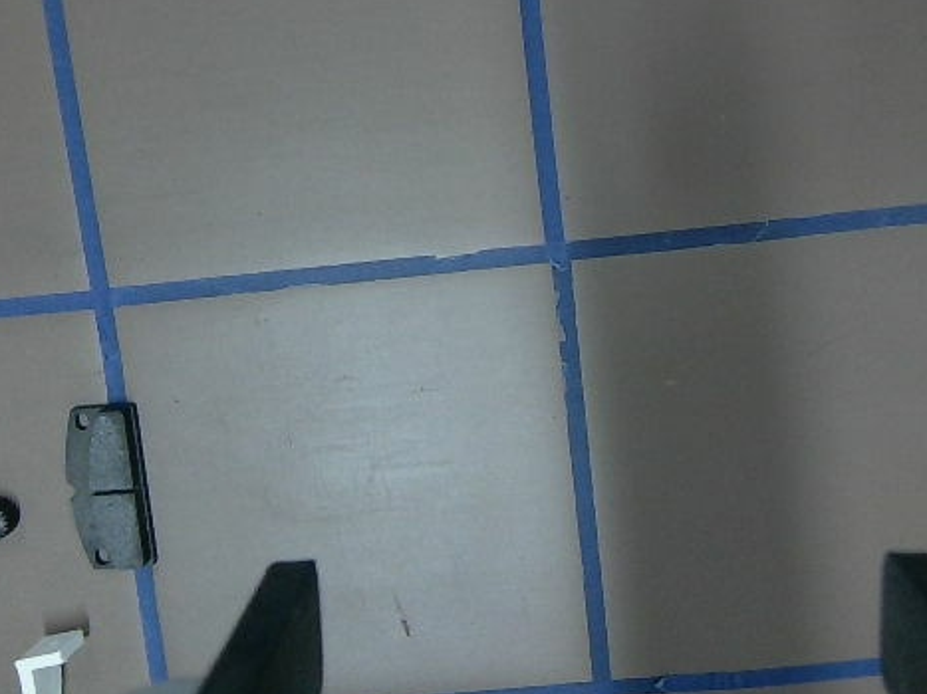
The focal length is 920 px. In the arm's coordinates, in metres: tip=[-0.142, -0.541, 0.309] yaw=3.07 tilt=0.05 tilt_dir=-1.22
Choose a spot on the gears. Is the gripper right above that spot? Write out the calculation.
Gears: at (0, 516)
Where the gripper would land: (566, 317)
Offset right in the picture ≈ -0.302 m
Offset up in the picture ≈ -0.100 m
Picture right, in the arm's axes = (cos(yaw), sin(yaw)) = (cos(3.07), sin(3.07)) = (-0.997, 0.072)
Picture up, in the arm's axes = (-sin(yaw), cos(yaw)) = (-0.072, -0.997)
Move = offset right * picture right + offset up * picture up = -0.302 * (-0.997, 0.072) + (-0.100) * (-0.072, -0.997) = (0.308, 0.078) m
Goal = tip + move = (-0.142, -0.541) + (0.308, 0.078) = (0.166, -0.463) m
Length of the move = sqrt(0.308^2 + 0.078^2) = 0.318 m
Lined up (within 0.02 m)? 0.318 >= 0.02, so no
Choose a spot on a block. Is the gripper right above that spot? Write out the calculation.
Block: at (108, 484)
Where the gripper would land: (566, 317)
Offset right in the picture ≈ -0.242 m
Offset up in the picture ≈ -0.083 m
Picture right, in the arm's axes = (cos(yaw), sin(yaw)) = (cos(3.07), sin(3.07)) = (-0.997, 0.072)
Picture up, in the arm's axes = (-sin(yaw), cos(yaw)) = (-0.072, -0.997)
Move = offset right * picture right + offset up * picture up = -0.242 * (-0.997, 0.072) + (-0.083) * (-0.072, -0.997) = (0.247, 0.065) m
Goal = tip + move = (-0.142, -0.541) + (0.247, 0.065) = (0.105, -0.476) m
Length of the move = sqrt(0.247^2 + 0.065^2) = 0.255 m
Lined up (within 0.02 m)? 0.255 >= 0.02, so no
